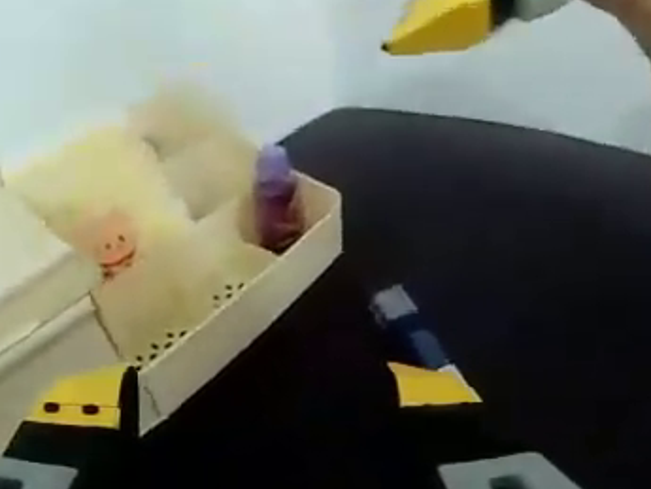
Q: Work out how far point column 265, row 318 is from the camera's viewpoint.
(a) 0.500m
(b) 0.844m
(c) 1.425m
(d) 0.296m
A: (d)
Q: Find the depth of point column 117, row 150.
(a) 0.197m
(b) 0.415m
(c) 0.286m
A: (c)
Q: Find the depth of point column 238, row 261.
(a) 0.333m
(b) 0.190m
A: (a)
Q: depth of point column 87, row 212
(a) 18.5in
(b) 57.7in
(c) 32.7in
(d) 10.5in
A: (d)
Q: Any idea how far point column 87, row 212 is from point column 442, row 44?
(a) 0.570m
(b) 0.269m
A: (b)
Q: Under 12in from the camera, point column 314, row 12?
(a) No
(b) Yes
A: (a)
